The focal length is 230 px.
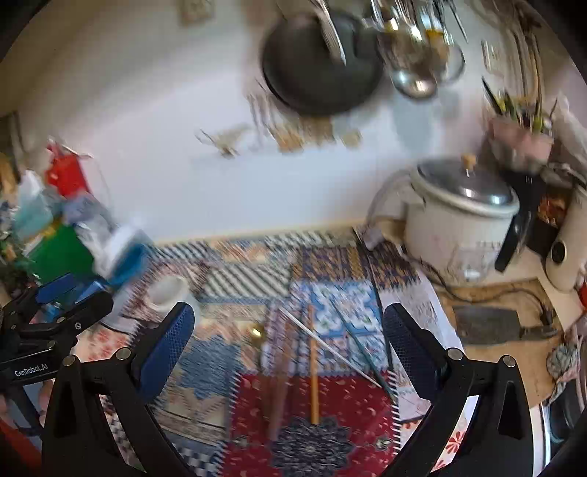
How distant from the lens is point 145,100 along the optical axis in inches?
15.38

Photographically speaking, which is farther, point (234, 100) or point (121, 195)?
point (121, 195)

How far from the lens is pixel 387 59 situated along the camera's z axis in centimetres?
28.6

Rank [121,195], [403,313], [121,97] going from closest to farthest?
1. [403,313]
2. [121,97]
3. [121,195]

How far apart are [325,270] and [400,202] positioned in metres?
0.270

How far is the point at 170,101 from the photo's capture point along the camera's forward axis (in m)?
0.400

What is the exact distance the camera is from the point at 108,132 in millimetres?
427

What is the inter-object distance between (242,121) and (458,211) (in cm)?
45.9

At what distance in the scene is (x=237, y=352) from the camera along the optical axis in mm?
364

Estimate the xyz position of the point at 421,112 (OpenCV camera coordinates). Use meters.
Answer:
(0.311, -0.300, 0.392)

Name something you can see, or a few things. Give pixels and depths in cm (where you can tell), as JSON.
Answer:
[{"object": "orange-yellow chopstick", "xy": [313, 367], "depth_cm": 32.4}, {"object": "cleaver", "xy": [488, 324]}, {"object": "counter", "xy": [527, 269]}, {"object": "white stick", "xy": [330, 348], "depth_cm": 34.2}]

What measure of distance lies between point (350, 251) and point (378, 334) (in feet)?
0.780

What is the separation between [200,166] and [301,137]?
9.87 inches

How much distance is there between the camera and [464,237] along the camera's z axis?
30.3 centimetres

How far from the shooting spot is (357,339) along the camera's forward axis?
1.138ft

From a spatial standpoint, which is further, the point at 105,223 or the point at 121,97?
the point at 105,223

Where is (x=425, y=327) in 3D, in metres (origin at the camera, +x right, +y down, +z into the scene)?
(0.239, 0.146, 0.318)

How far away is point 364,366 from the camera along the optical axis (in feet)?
1.010
